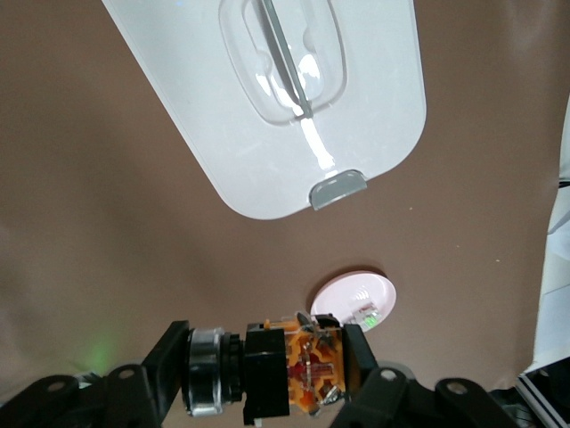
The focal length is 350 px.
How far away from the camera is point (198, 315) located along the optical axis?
0.658 metres

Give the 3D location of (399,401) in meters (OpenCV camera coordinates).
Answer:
(0.032, 0.053, 0.100)

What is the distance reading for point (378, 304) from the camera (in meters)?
0.729

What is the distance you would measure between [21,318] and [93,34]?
0.482 meters

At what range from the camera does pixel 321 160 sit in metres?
0.365

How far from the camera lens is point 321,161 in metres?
0.365

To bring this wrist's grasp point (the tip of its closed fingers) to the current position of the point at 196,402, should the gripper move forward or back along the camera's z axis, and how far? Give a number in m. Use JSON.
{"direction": "back", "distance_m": 0.035}

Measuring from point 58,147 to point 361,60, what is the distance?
15.51 inches

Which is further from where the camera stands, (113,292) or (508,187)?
(508,187)

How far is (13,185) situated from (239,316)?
0.423 m

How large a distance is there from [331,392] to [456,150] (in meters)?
0.543

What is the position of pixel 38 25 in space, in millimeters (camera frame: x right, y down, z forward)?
(-273, -211, 376)

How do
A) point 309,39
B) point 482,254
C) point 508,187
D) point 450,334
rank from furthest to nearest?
point 450,334 → point 482,254 → point 508,187 → point 309,39

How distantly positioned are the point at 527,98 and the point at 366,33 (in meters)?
0.397

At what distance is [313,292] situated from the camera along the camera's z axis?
2.259 ft

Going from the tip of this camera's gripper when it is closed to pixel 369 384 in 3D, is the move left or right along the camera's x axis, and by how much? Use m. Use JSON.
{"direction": "right", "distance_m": 0.036}

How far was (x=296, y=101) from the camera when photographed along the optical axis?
0.324 metres

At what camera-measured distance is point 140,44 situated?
10.88 inches

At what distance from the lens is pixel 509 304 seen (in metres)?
0.853

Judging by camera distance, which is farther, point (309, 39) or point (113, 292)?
point (113, 292)

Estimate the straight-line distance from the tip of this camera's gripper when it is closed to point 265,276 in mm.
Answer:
478

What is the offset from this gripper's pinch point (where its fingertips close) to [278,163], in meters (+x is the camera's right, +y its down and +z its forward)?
(0.001, -0.118, 0.192)

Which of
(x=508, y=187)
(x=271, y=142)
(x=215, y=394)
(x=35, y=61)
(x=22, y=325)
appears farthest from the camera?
(x=508, y=187)

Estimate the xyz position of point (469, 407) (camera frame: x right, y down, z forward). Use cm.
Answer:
(5.0, 5.2, 9.4)

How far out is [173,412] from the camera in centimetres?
64.5

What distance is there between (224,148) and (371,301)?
511 millimetres

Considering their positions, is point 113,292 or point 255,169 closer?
point 255,169
